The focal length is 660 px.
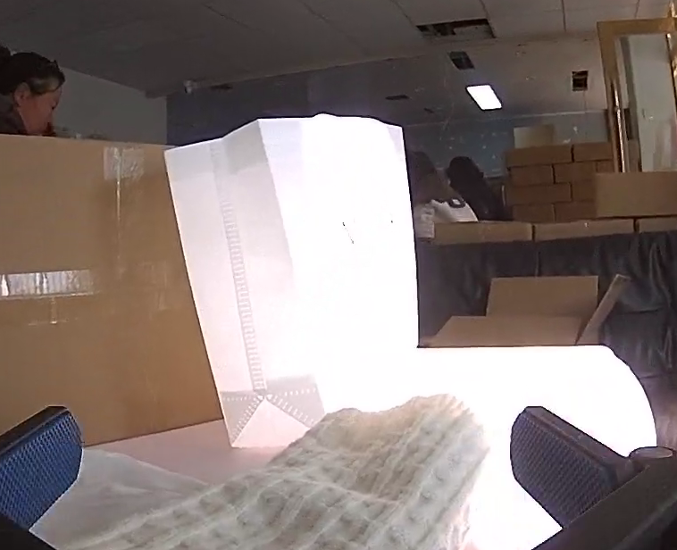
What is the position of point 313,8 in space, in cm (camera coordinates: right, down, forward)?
(-15.8, -182.1, 432.0)

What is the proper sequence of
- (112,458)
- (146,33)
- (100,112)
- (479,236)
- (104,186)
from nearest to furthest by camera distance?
1. (112,458)
2. (104,186)
3. (479,236)
4. (146,33)
5. (100,112)

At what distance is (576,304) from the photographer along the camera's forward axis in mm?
1656

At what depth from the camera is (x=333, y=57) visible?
5.34m

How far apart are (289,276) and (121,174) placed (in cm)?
20.3

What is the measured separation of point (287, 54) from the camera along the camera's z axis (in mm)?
5218

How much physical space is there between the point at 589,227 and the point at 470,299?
1.403ft

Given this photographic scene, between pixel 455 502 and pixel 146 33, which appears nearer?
pixel 455 502

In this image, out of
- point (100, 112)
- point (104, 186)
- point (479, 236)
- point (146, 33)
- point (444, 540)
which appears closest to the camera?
point (444, 540)

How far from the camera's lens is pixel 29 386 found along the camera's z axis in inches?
20.68

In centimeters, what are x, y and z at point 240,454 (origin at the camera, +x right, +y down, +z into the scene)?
(-8.2, 15.2, 54.9)

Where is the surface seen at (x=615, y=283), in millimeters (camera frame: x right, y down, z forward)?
(625, 22, 1413)

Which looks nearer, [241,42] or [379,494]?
[379,494]

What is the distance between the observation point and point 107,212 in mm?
587

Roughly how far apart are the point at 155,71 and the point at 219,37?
924 mm

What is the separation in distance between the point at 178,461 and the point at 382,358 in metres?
0.23

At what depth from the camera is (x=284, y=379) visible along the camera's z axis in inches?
21.14

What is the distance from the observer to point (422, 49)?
17.177 feet

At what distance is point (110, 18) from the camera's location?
4.17 meters

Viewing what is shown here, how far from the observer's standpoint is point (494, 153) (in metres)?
5.58

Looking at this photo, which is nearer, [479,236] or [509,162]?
[479,236]

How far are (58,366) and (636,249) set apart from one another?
1557 mm

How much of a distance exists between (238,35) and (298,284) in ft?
15.25
